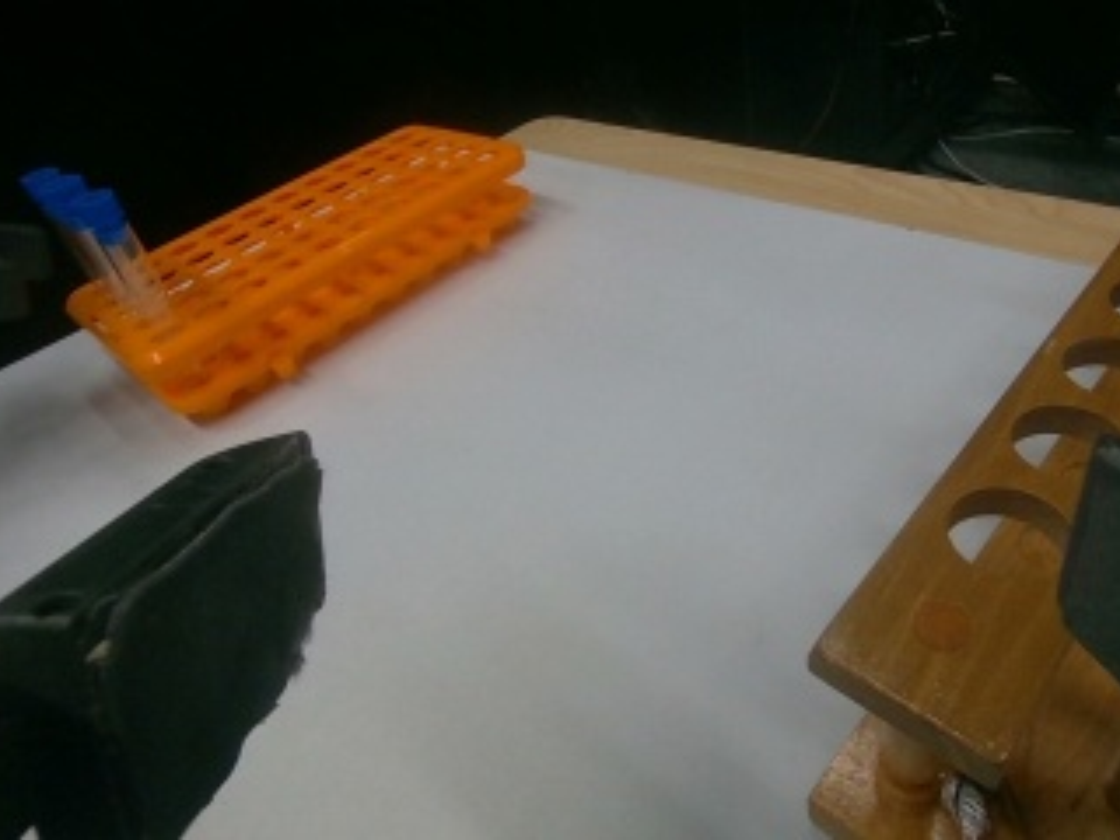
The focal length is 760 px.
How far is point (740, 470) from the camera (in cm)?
29.0
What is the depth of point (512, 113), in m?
1.286
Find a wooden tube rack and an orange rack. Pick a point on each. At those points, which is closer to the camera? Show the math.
Wooden tube rack: at (943, 649), depth ≈ 13.3 cm
Orange rack: at (281, 274), depth ≈ 38.1 cm
Depths: 13.3 < 38.1
Closer: wooden tube rack
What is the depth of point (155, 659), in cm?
5.9
